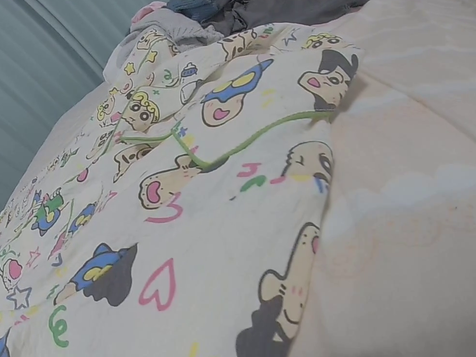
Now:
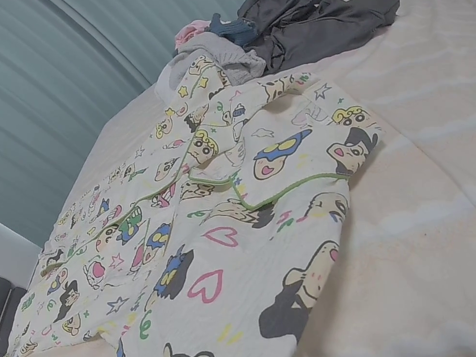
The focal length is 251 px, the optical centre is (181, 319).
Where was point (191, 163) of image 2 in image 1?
[124, 129]
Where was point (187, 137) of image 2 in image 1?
[125, 107]
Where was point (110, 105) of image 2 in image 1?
[67, 98]
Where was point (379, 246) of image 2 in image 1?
[388, 223]
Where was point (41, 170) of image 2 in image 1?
out of view
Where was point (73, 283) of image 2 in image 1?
out of view
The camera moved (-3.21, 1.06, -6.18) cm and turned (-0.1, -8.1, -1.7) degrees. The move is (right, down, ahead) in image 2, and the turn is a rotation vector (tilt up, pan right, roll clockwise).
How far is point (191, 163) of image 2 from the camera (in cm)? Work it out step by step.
Same point in image 1: (124, 129)
Lens distortion: too large to triangulate
Depth ~ 26.8 cm
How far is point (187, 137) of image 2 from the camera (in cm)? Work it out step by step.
Same point in image 1: (125, 107)
Lens distortion: too large to triangulate
Depth ~ 32.9 cm
